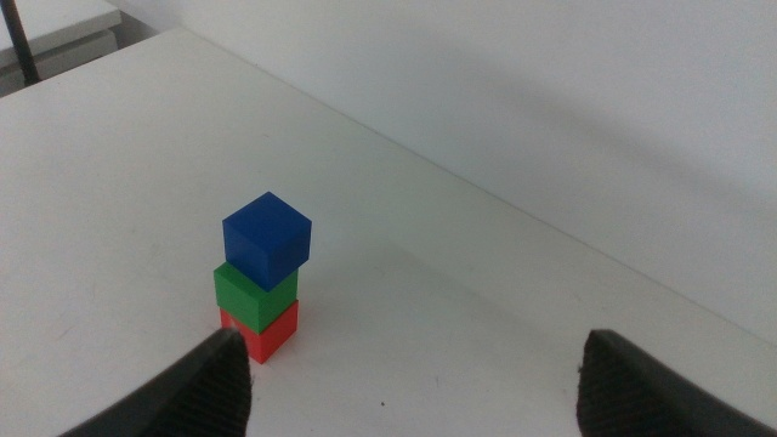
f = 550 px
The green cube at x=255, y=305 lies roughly 14.0 inches from the fingertips.
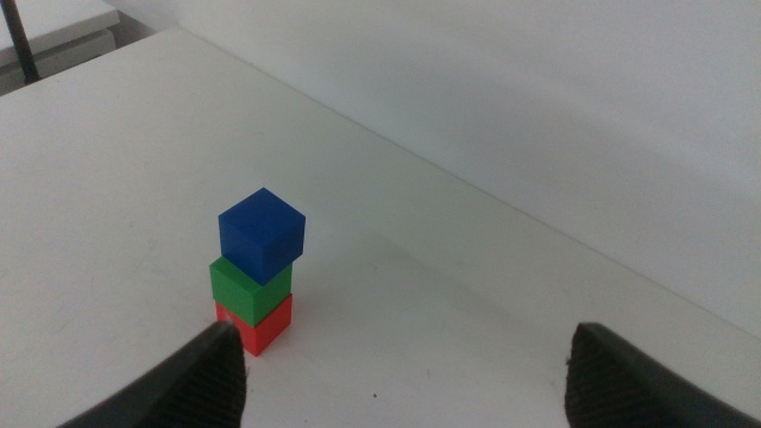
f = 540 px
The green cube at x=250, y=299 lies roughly 14.0 inches from the fingertips.
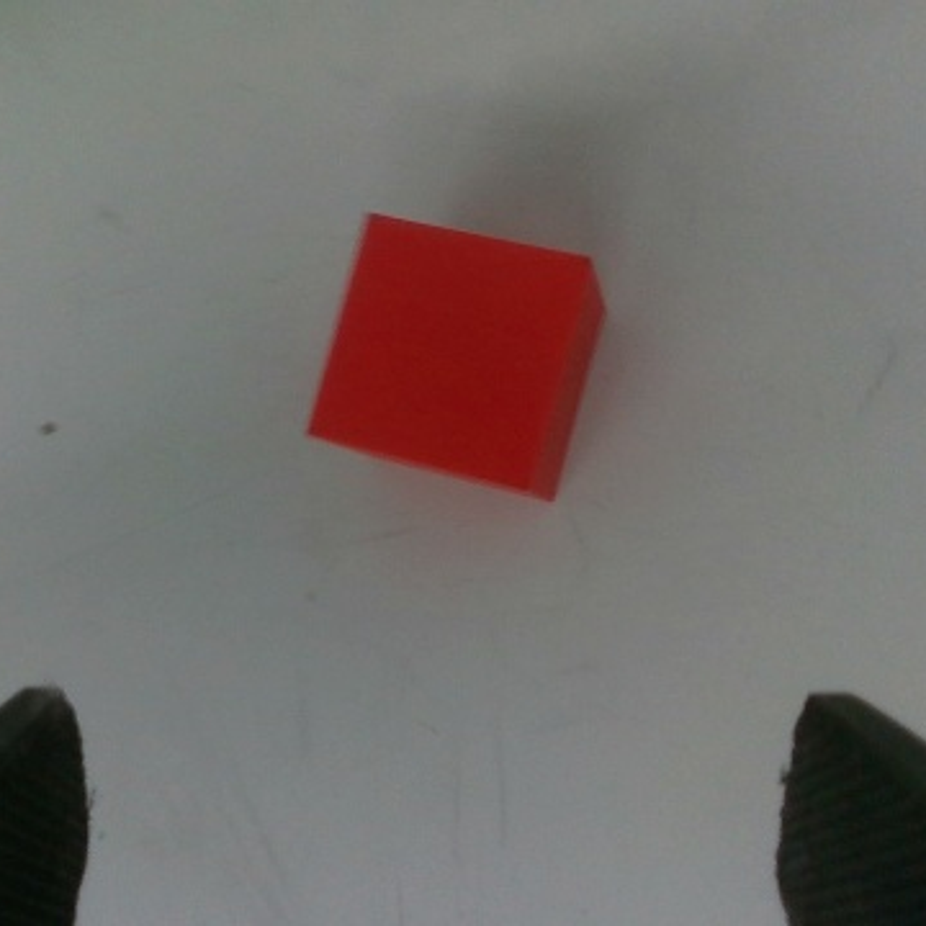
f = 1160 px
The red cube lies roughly 5.0 inches from the fingertips.
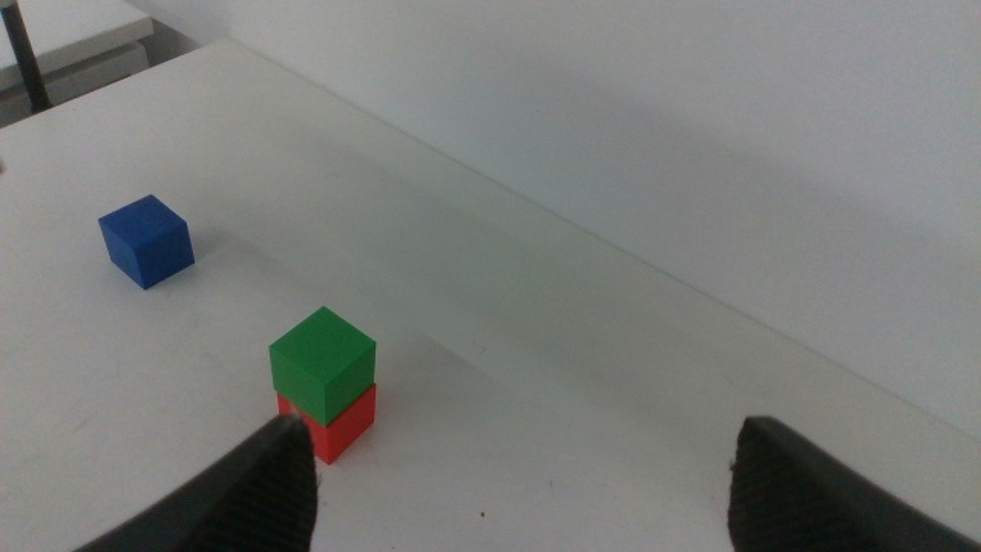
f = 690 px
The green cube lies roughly 14.3 inches from the fingertips.
